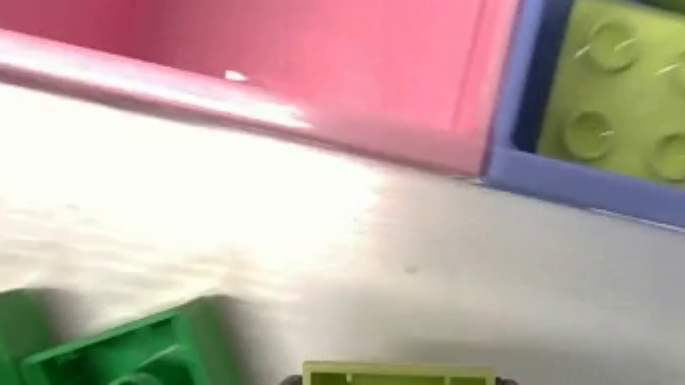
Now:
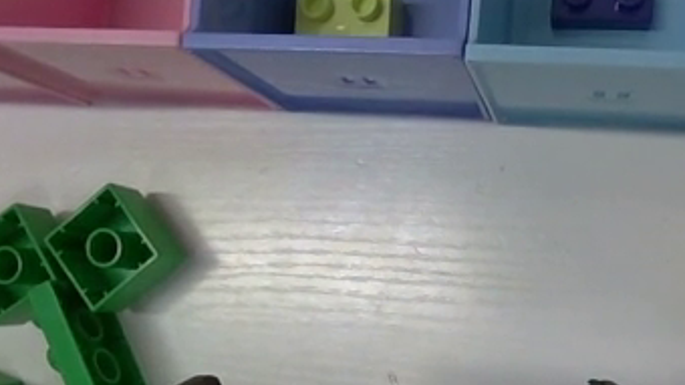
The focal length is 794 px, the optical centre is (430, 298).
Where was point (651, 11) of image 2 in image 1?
out of view
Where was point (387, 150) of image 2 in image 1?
[618, 277]
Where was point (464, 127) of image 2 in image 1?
out of view
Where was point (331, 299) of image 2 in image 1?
out of view
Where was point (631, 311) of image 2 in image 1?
out of view
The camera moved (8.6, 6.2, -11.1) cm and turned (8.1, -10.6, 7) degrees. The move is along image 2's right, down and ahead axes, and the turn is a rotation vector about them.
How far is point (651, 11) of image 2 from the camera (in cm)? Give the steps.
Match in image 1: out of view, so can't triangulate
Estimated depth ≈ 24.5 cm
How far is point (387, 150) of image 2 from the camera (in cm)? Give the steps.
Match in image 1: (618, 277)
Lens distortion: small
With the camera's turn undone = (618, 277) rotated by (-8.1, 10.6, -7) degrees = (786, 358)
Parallax in x = 786 - 387 = 399 px
Pixels from centre = 786 - 430 = 356 px
Depth = (focal length · move right - pixels from centre · move ahead) / parallax = (794 · 8.6 - 356 · (-11.1)) / 399 = (6828.4 - (-3951.6)) / 399 = 10780 / 399 = 27.0 cm
